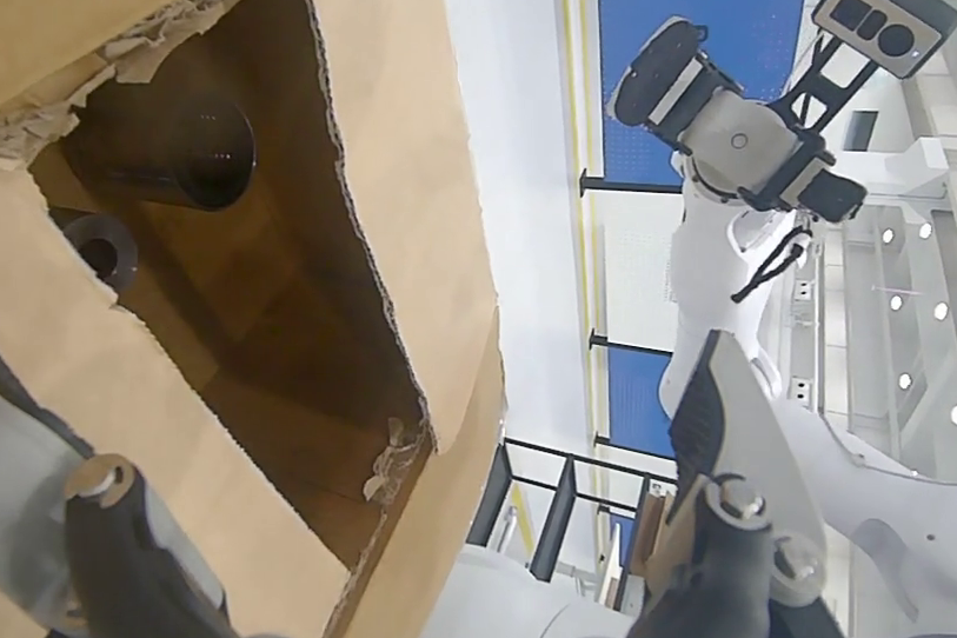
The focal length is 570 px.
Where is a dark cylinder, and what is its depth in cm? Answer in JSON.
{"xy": [134, 145], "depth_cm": 22.5}
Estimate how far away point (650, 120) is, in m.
0.322
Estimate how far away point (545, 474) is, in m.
3.107
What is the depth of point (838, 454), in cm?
54.0
